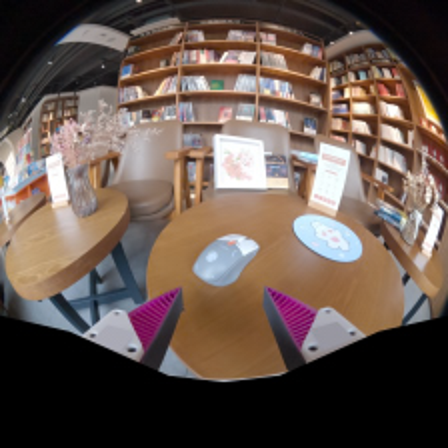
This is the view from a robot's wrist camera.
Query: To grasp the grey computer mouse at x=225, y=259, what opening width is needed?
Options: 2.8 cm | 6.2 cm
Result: 6.2 cm
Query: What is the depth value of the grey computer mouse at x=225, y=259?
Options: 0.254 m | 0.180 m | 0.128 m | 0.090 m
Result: 0.254 m
